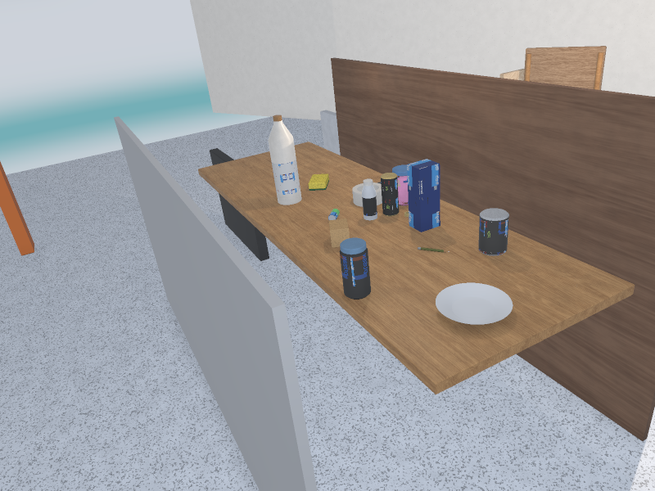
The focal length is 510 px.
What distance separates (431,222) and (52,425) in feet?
4.966

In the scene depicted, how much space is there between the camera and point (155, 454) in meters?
1.661

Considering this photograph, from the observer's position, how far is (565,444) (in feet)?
5.009

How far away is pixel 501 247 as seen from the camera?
134.4 cm

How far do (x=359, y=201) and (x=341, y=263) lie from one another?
57.3cm

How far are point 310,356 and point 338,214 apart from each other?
25.31 inches

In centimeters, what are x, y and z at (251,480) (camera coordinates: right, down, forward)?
(-22.8, 70.8, 153.2)

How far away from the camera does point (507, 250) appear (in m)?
1.379

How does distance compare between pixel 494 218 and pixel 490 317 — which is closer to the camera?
pixel 490 317

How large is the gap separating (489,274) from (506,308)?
6.76 inches

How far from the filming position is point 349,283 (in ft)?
4.006

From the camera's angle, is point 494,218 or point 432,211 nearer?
point 494,218

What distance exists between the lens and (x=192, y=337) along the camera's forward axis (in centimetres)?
192.9

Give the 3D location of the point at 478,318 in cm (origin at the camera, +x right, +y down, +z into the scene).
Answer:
(33.1, 16.1, 111.6)

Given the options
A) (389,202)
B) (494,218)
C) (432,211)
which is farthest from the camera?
(389,202)

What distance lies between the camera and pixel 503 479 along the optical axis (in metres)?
1.447

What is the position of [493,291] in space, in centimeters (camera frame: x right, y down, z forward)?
(38.5, 10.7, 118.2)

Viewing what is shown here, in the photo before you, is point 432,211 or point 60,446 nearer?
point 432,211

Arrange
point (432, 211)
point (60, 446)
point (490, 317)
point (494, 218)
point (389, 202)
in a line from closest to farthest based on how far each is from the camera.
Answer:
1. point (490, 317)
2. point (494, 218)
3. point (432, 211)
4. point (389, 202)
5. point (60, 446)

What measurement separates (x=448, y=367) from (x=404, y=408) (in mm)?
791

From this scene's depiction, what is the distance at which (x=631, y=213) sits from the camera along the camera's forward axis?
132.0 centimetres

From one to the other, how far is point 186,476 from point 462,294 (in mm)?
1030

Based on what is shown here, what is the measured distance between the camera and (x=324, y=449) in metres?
1.606
